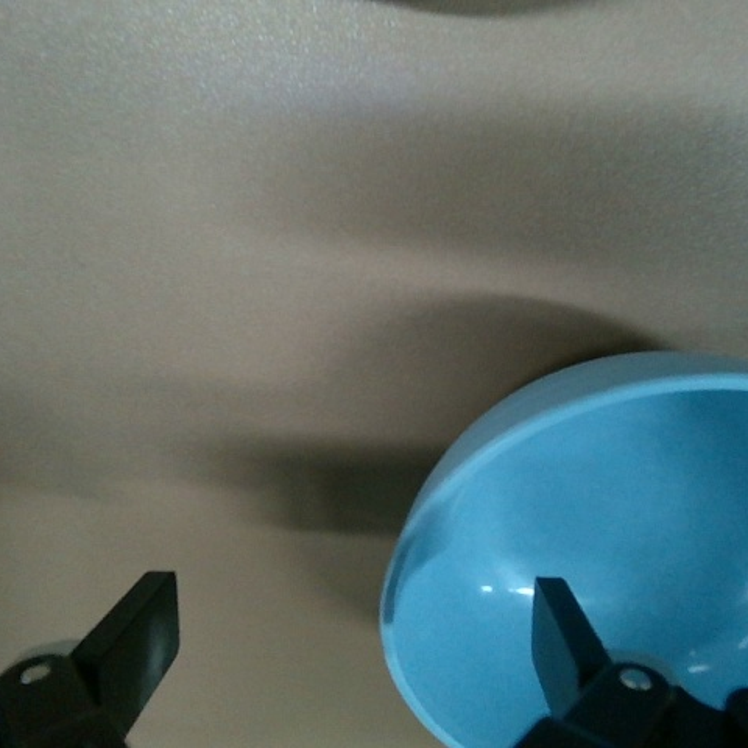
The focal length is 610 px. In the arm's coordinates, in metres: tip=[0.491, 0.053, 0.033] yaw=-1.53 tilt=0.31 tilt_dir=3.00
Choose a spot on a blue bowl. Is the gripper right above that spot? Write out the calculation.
Blue bowl: at (702, 499)
Where the gripper would land: (370, 518)
Offset right in the image ≈ 0.104 m
Offset up in the image ≈ 0.013 m
Image right, in the arm's axes = (cos(yaw), sin(yaw)) = (cos(-1.53), sin(-1.53)) = (0.041, -0.999)
Image up, in the arm's axes = (-sin(yaw), cos(yaw)) = (0.999, 0.041)
Move = offset right * image right + offset up * image up = 0.104 * (0.041, -0.999) + 0.013 * (0.999, 0.041) = (0.017, -0.103) m
New position = tip + move = (0.491, 0.053) + (0.017, -0.103) = (0.508, -0.050) m
Distance to move = sqrt(0.017^2 + (-0.103)^2) = 0.104 m
Lined up (within 0.02 m)? 0.104 >= 0.02, so no
